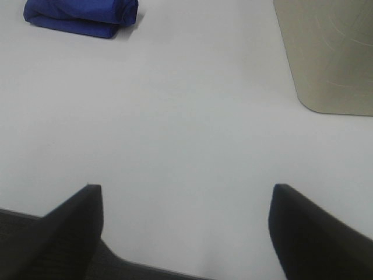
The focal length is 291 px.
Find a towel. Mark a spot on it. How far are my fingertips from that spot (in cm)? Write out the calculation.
Where the fingertips would meet: pixel (186, 205), depth ≈ 12.0 cm
Towel: pixel (82, 14), depth ≈ 43.8 cm
Forward = object depth - fingertip depth = 43.8 - 12.0 = 31.8 cm
Right of the fingertips ≈ -15.6 cm
Down from the fingertips ≈ -20.3 cm
Distance = √(forward² + right² + down²) = √(31.8² + (-15.6)² + (-20.3)²) = 40.8 cm
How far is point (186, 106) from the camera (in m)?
0.407
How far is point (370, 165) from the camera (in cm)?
35.4
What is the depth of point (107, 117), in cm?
39.7
